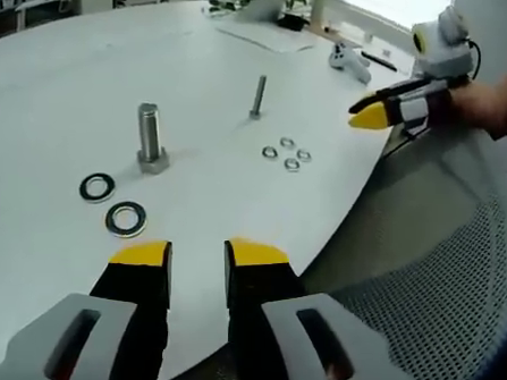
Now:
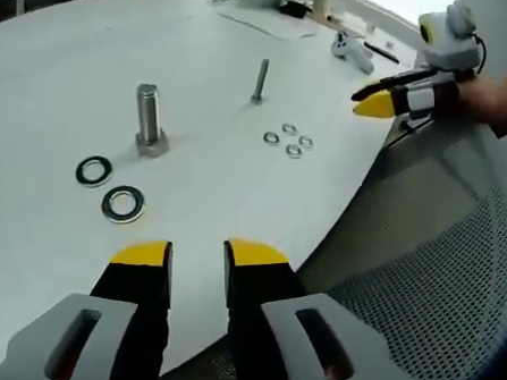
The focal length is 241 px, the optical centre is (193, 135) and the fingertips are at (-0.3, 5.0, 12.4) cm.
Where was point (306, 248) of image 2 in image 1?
[305, 259]
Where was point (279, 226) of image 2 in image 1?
[278, 237]
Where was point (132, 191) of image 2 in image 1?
[134, 206]
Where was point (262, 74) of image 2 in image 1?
[260, 89]
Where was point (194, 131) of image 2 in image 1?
[193, 146]
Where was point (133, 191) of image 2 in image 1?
[136, 206]
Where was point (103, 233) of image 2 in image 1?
[106, 246]
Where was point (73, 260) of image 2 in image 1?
[76, 272]
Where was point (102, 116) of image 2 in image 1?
[104, 133]
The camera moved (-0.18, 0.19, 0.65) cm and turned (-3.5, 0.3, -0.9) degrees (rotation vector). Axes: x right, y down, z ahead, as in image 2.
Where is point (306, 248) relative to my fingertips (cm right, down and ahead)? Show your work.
Same point in image 1: (305, 259)
Lens distortion: too large to triangulate
Depth ≈ 16.7 cm
Right of the camera ≈ 9.3 cm
Down from the camera ≈ 9.4 cm
From the fingertips = (right, down, depth) - fingertips = (9.3, 9.4, 16.7) - (-0.3, 5.0, 12.4) = (9.6, 4.4, 4.3) cm
Would closing now pinch that exact spot? no
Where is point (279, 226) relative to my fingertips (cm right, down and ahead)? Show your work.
Same point in image 1: (278, 237)
Lens distortion: too large to triangulate
Depth ≈ 18.3 cm
Right of the camera ≈ 7.2 cm
Down from the camera ≈ 7.7 cm
From the fingertips = (right, down, depth) - fingertips = (7.2, 7.7, 18.3) - (-0.3, 5.0, 12.4) = (7.5, 2.7, 5.9) cm
Would closing now pinch that exact spot? no
